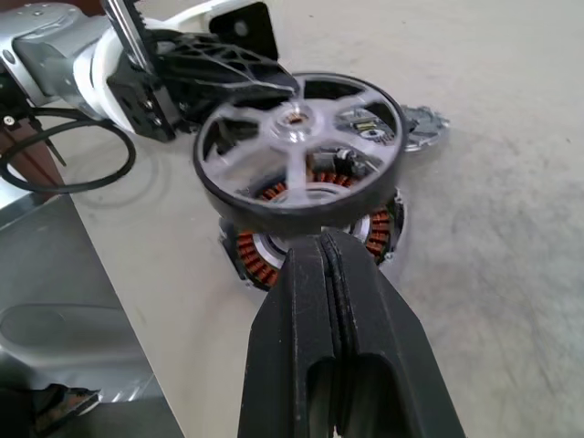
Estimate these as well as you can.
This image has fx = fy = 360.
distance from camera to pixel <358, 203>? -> approximately 142 millimetres
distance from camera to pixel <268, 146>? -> approximately 151 millimetres
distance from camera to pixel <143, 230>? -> approximately 234 millimetres
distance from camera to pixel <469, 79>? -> approximately 272 millimetres
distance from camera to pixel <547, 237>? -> approximately 177 millimetres
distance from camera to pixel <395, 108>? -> approximately 162 millimetres
